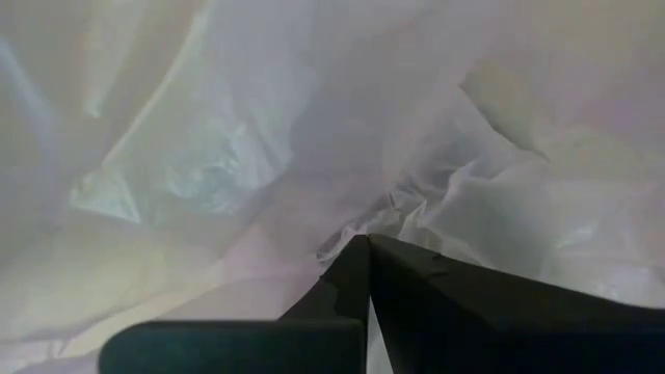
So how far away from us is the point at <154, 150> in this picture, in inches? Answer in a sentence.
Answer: The distance between the lens and the point at <154, 150> is 5.6 inches.
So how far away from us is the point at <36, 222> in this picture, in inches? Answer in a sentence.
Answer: The distance between the lens and the point at <36, 222> is 6.0 inches.
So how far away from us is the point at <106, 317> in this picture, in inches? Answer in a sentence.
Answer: The distance between the lens and the point at <106, 317> is 6.0 inches.
